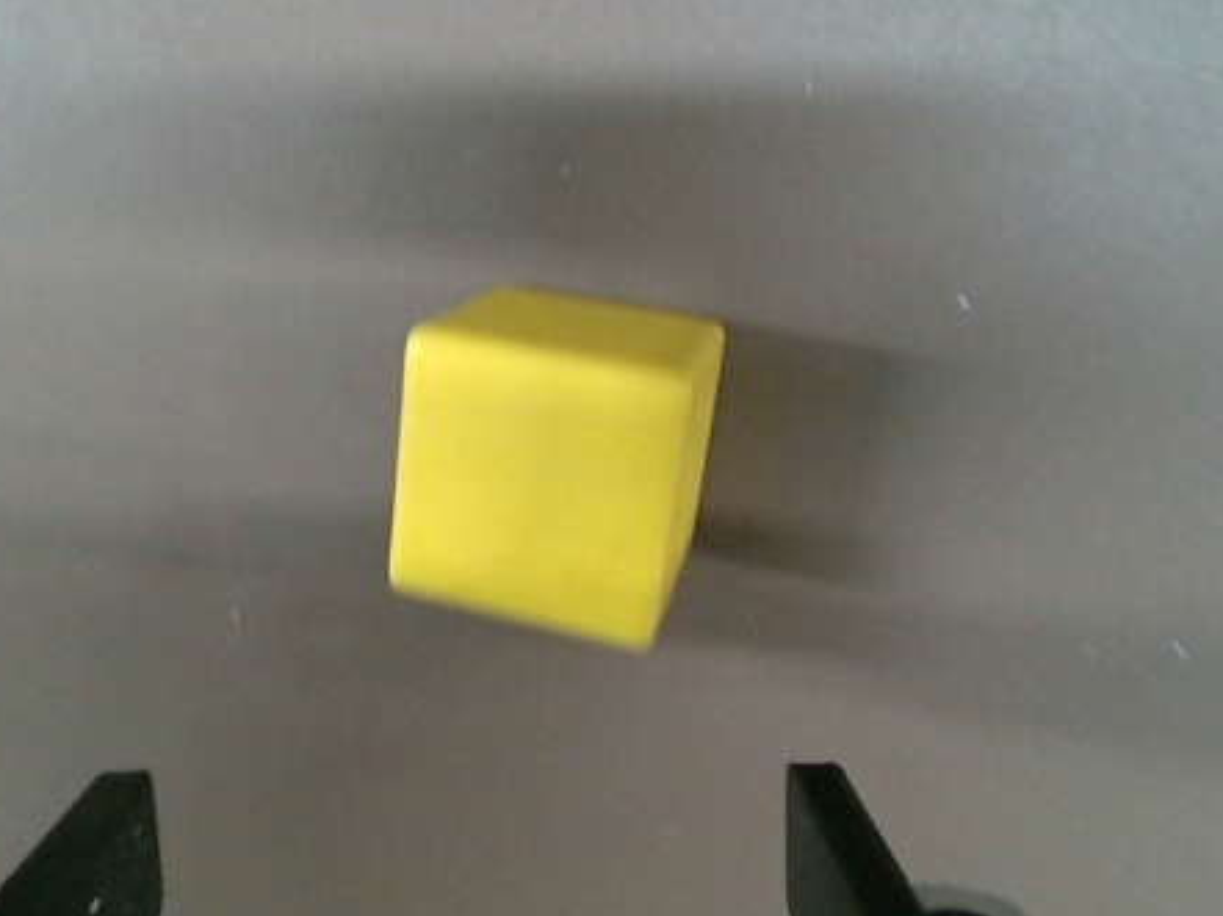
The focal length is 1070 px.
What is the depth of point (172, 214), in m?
0.247
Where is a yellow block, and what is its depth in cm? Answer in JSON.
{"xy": [557, 413], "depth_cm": 18.5}
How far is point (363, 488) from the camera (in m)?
0.252
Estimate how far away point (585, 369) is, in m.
0.182
